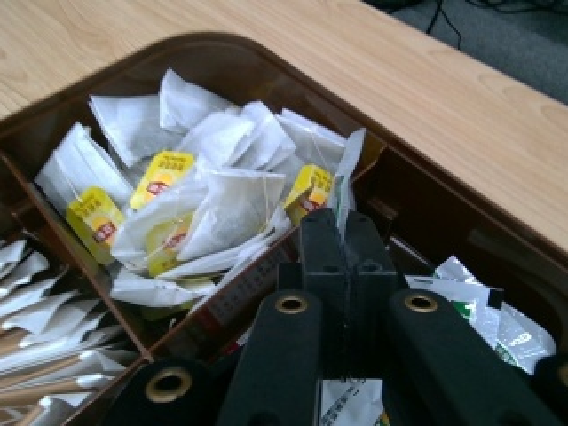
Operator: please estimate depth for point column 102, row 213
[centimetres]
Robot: 17.9 cm
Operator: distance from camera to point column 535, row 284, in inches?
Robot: 5.8 in
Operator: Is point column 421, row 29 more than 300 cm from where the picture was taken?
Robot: No
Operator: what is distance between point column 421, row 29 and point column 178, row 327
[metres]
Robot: 1.516 m
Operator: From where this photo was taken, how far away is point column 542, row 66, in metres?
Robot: 1.243 m
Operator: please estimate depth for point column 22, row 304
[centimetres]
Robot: 15.2 cm
